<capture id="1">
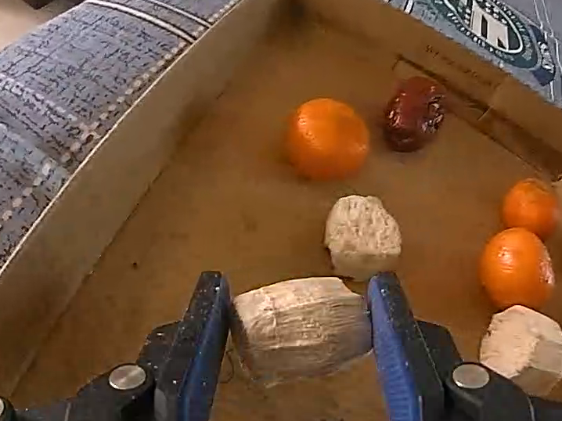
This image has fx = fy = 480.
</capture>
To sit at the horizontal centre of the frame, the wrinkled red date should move left.
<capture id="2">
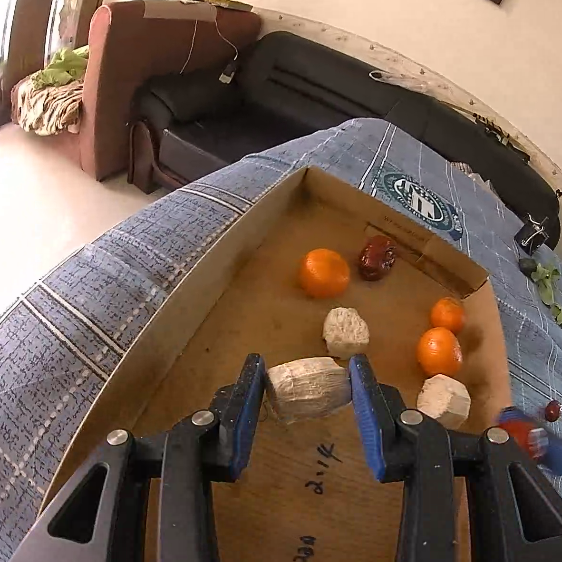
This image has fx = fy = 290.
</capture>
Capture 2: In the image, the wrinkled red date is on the right.
